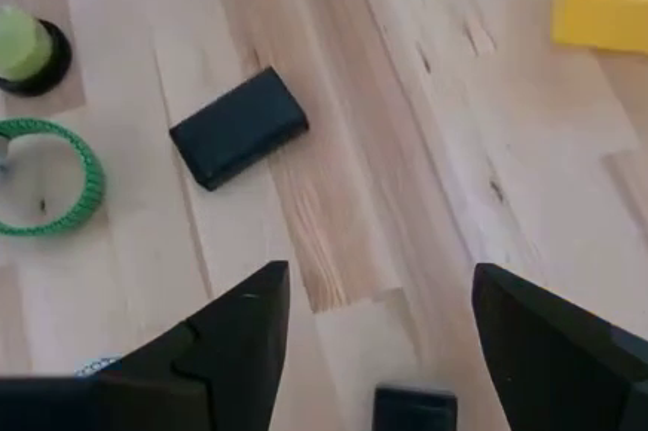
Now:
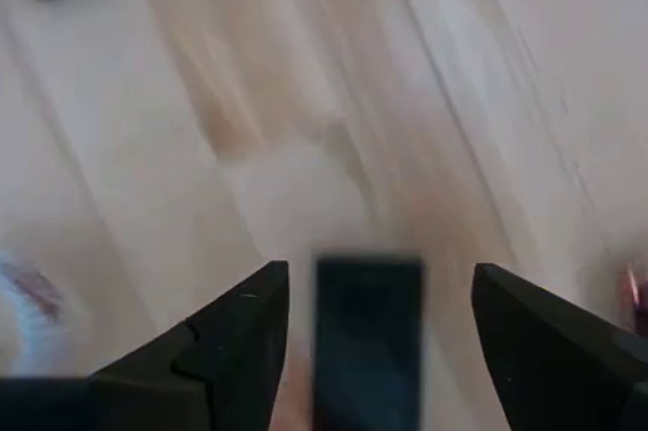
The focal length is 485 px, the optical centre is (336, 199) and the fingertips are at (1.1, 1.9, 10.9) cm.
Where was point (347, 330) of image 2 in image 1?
out of view
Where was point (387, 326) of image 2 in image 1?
out of view
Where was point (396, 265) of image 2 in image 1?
[434, 395]
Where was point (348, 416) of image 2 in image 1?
out of view
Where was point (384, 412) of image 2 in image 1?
out of view
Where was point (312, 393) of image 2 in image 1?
out of view
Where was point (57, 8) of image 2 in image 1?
[225, 202]
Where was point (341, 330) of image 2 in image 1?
out of view
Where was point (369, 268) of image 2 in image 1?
[415, 398]
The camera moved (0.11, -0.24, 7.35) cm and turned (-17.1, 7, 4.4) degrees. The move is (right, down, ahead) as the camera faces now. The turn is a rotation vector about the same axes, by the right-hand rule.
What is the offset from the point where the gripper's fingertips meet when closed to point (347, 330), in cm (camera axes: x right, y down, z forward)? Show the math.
In image 1: out of view, so can't triangulate
Depth ~ 14.9 cm
Right of the camera = (x - centre x) * depth / focal length = (347 - 336) * 14.9 / 485 = 0.3 cm
Down from the camera = (y - centre y) * depth / focal length = (330 - 199) * 14.9 / 485 = 4.0 cm
From the fingertips = (right, down, depth) - fingertips = (0.3, 4.0, 14.9) - (1.1, 1.9, 10.9) = (-0.8, 2.1, 4.0) cm
Between the fingers? no
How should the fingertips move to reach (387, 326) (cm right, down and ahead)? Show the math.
In image 1: out of view, so can't triangulate
Depth ~ 14.9 cm
Right of the camera = (x - centre x) * depth / focal length = (387 - 336) * 14.9 / 485 = 1.6 cm
Down from the camera = (y - centre y) * depth / focal length = (326 - 199) * 14.9 / 485 = 3.9 cm
From the fingertips = (right, down, depth) - fingertips = (1.6, 3.9, 14.9) - (1.1, 1.9, 10.9) = (0.5, 2.0, 4.0) cm
Between the fingers? no
